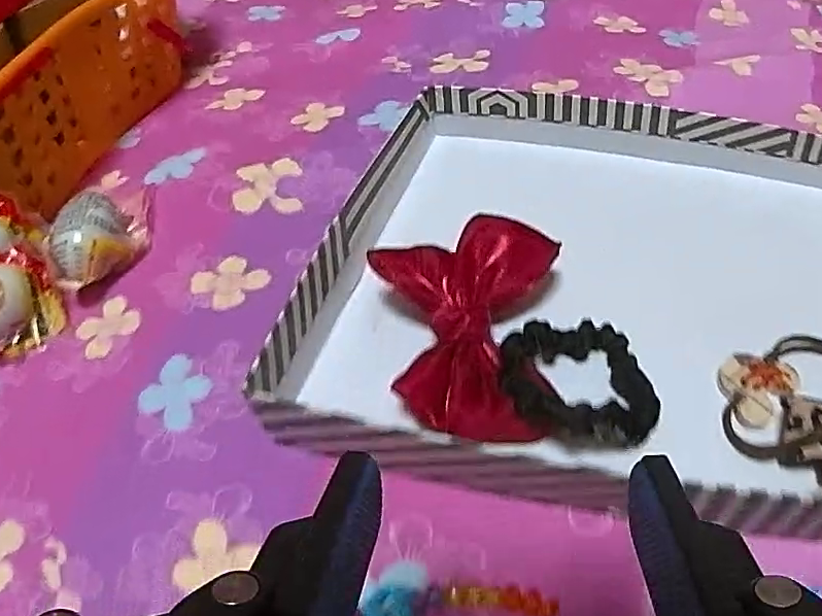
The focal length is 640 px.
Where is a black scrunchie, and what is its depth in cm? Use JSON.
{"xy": [621, 420], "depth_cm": 22.8}
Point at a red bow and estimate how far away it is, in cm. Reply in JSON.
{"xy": [449, 387], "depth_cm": 24.1}
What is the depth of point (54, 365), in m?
0.275
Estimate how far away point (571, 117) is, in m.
0.355
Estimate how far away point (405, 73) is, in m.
0.455
